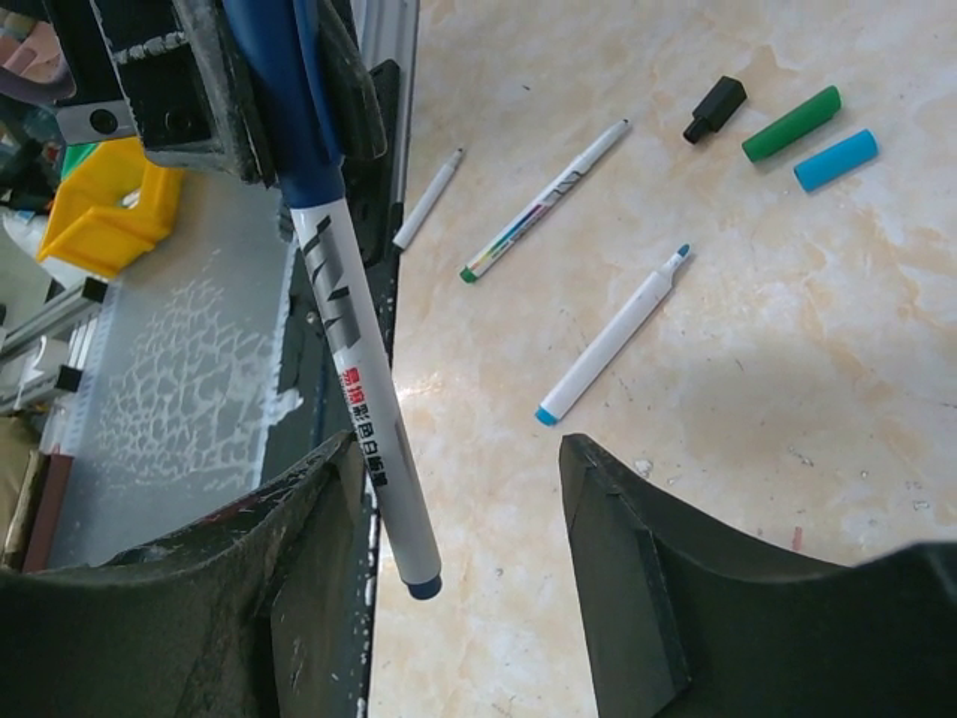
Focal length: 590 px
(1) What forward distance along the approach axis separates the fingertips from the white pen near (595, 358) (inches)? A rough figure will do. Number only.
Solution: 4
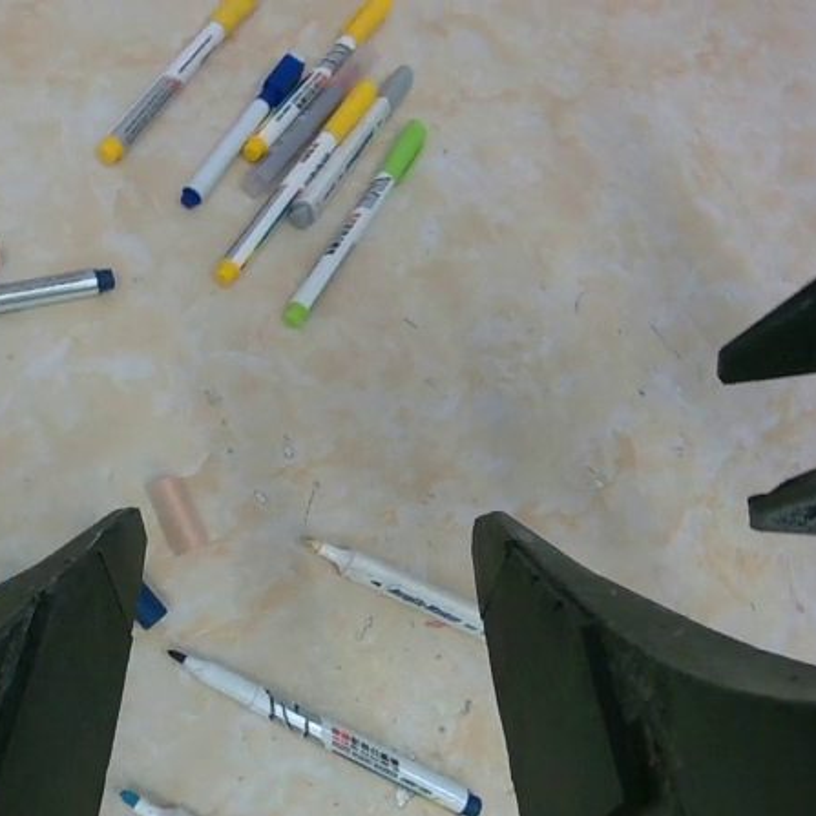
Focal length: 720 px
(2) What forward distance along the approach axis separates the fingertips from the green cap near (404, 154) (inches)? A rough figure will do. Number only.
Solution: 10
